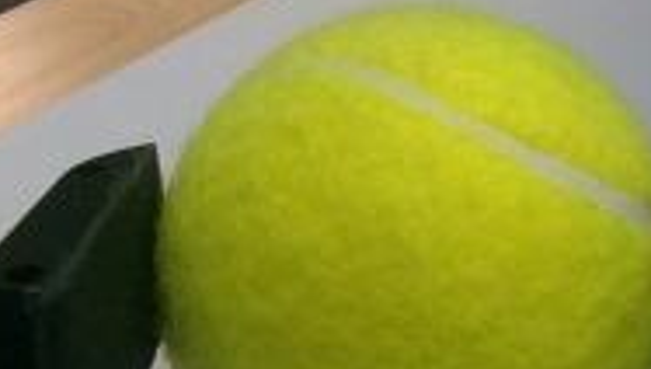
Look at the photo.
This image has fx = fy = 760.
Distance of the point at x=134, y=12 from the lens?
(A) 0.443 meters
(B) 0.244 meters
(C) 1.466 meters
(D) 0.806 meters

A

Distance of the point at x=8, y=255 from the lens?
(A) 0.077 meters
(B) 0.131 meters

A

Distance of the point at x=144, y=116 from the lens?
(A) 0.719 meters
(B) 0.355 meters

B

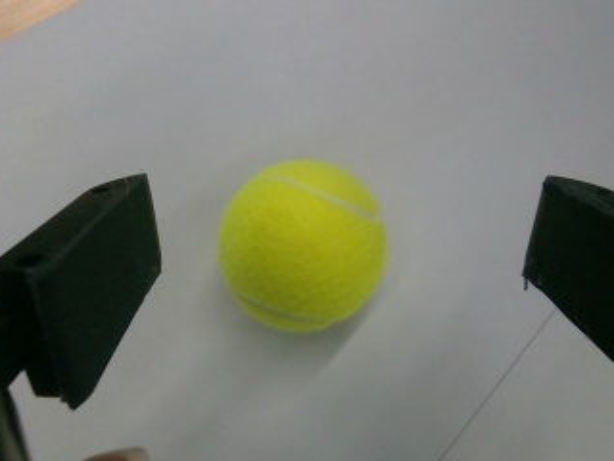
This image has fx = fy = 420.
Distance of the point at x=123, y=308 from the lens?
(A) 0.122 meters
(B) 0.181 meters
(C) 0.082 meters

C

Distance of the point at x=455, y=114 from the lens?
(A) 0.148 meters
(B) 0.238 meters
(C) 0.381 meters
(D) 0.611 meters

B

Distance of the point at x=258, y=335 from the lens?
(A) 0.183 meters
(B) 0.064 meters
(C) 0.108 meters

A

